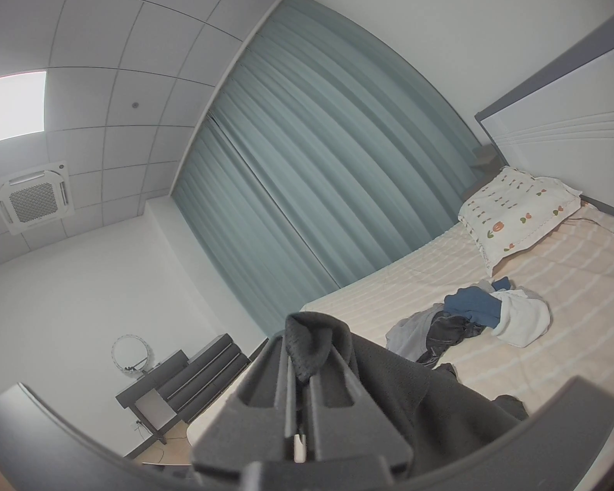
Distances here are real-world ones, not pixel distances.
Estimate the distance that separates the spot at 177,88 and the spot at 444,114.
Around 2.44 m

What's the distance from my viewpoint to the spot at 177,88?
Around 1.42 m

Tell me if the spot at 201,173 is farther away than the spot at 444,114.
Yes

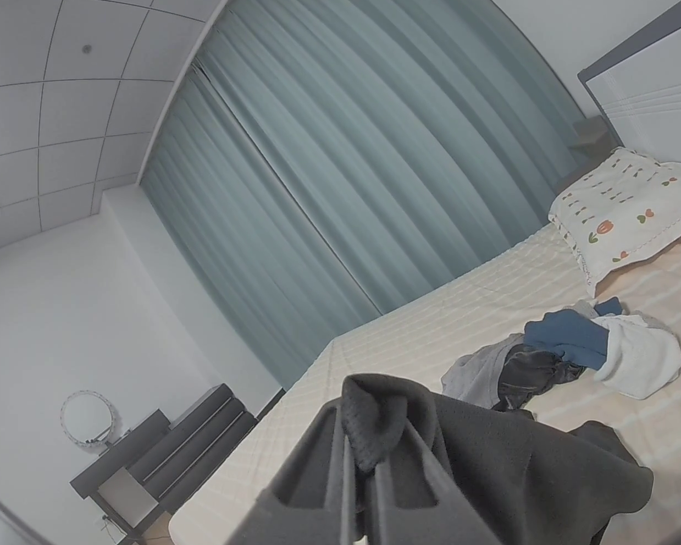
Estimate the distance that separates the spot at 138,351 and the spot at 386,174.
Around 2.79 m

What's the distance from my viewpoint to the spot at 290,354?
Around 2.67 m

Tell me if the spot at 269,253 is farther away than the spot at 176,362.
No

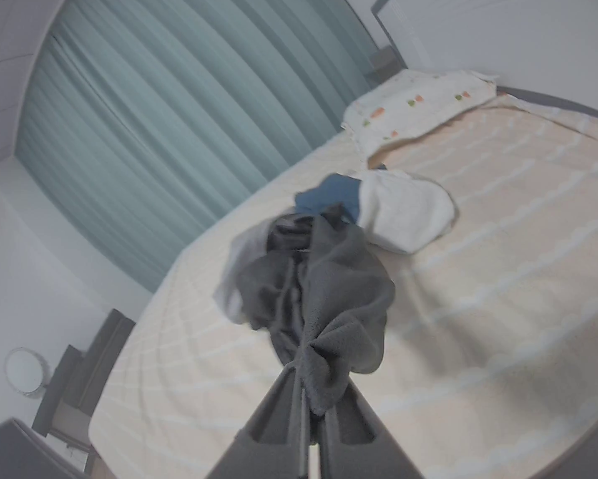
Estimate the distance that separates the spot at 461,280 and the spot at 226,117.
Around 1.56 m

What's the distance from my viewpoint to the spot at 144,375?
Around 0.56 m

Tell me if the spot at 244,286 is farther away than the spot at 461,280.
Yes

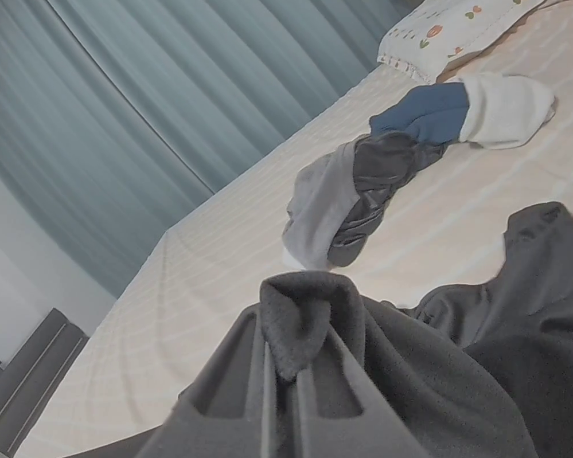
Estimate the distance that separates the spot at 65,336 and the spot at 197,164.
Around 1.86 m

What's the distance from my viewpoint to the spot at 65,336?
Around 2.09 m

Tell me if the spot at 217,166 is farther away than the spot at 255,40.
Yes

